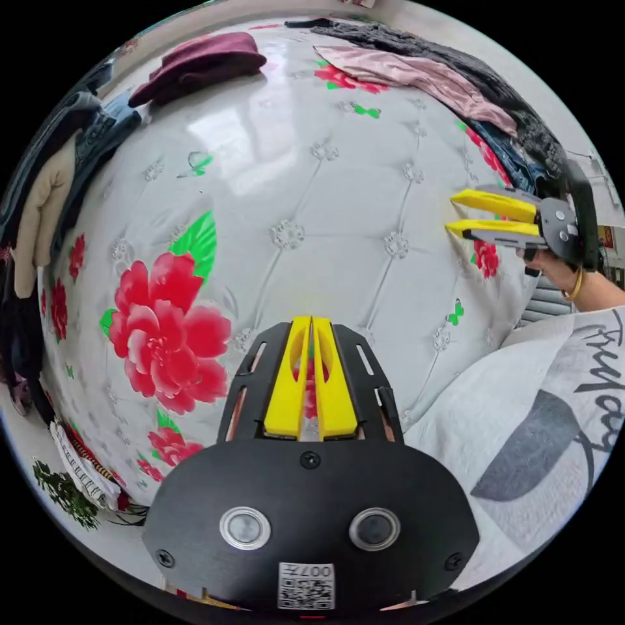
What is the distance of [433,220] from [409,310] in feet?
0.476

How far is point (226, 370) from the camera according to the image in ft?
0.705

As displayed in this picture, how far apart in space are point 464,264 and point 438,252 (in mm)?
66

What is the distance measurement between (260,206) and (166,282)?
0.156 metres

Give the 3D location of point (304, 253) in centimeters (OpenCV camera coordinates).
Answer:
(-1.1, -7.4, 20.6)

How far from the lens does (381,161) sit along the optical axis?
0.197 meters

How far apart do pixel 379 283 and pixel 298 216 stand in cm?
12.9

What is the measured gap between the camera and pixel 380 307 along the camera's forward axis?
225 mm

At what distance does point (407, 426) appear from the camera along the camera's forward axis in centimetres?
26.3

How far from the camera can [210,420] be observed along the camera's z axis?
0.224 metres

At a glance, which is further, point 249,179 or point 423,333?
point 423,333

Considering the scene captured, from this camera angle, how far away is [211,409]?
0.726 feet

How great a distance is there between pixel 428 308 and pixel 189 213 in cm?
35.4

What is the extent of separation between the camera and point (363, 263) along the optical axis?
215mm

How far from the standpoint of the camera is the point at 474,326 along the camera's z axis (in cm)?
25.4

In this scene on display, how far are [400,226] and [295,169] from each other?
15.7 centimetres

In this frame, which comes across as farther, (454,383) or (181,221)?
(454,383)

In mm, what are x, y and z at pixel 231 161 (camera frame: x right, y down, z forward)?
(-112, -212, 180)

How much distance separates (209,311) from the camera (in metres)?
0.203

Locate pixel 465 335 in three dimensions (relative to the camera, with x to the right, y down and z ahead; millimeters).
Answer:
(265, 32, 253)

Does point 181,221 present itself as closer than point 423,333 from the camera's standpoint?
Yes
